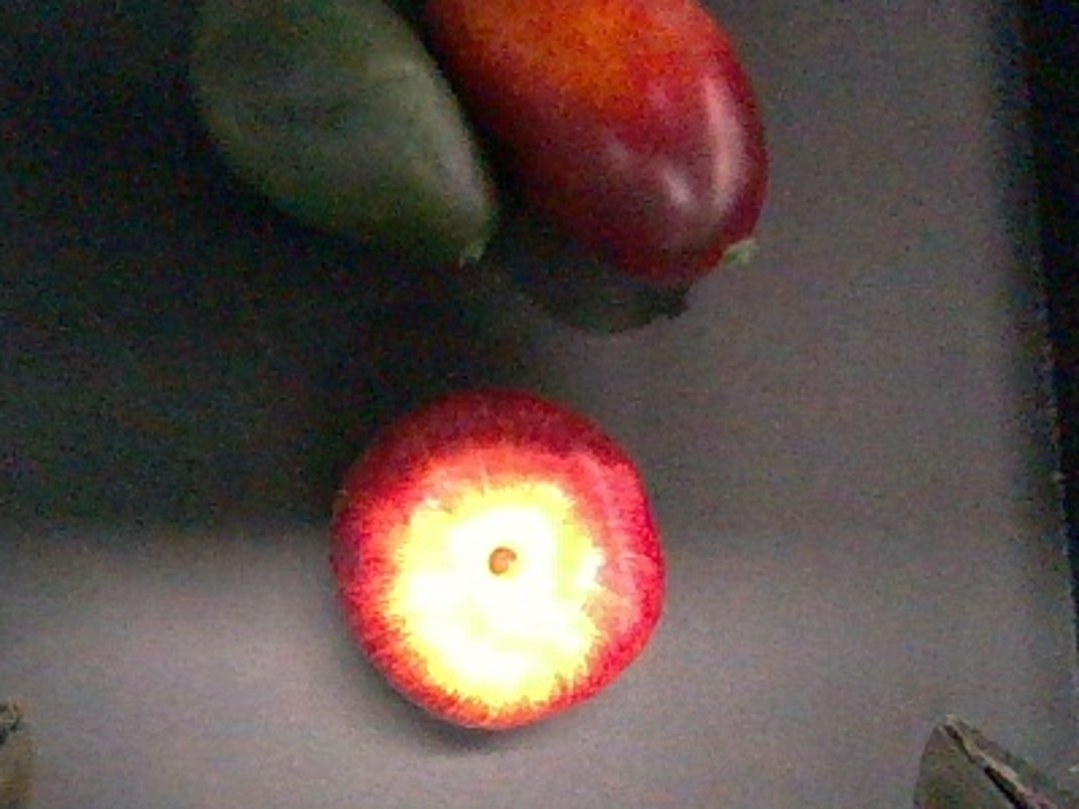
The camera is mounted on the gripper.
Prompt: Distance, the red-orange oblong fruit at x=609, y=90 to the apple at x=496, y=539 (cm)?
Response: They're about 12.1 cm apart.

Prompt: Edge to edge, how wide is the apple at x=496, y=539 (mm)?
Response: It measures about 71 mm.

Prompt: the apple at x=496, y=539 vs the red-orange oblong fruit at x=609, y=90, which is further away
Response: The red-orange oblong fruit is the more distant one.

